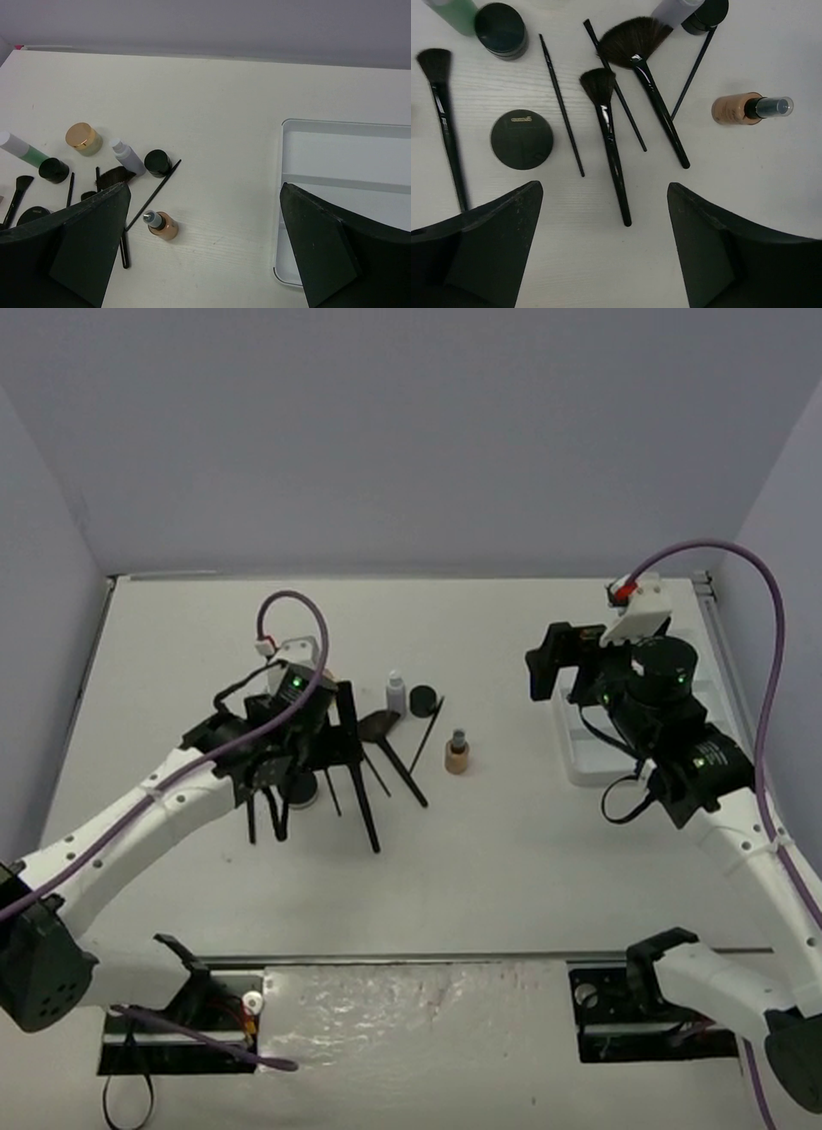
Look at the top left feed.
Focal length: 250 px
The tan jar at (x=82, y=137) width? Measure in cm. 7.1 centimeters.
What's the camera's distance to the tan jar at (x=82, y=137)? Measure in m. 0.493 meters.
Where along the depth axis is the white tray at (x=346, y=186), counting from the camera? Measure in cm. 41.1 centimeters.
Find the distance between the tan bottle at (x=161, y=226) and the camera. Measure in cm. 37.1 centimeters.
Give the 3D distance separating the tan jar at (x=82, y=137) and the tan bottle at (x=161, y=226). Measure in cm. 25.4 centimeters.
